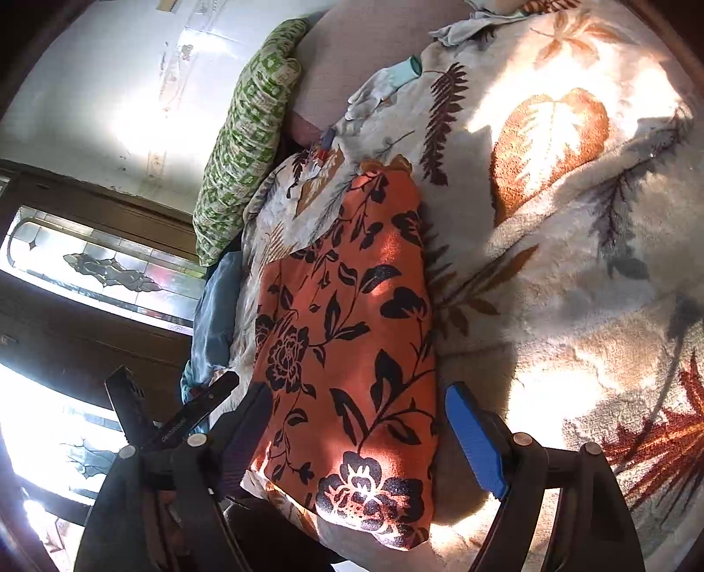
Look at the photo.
Operator: Is pixel (474, 391) or pixel (299, 252) the nearer one?
Robot: pixel (474, 391)
Operator: How much farther into the scene does pixel (189, 387) lie than pixel (427, 104)? [centimetres] Just the number.
Robot: 38.6
Operator: Tell me the distance from the camera to pixel (234, 313). [centimetres] Just the number.
Robot: 60.8
Operator: Of the two, pixel (497, 301) and pixel (454, 184), which is closest to the camera?
Robot: pixel (497, 301)
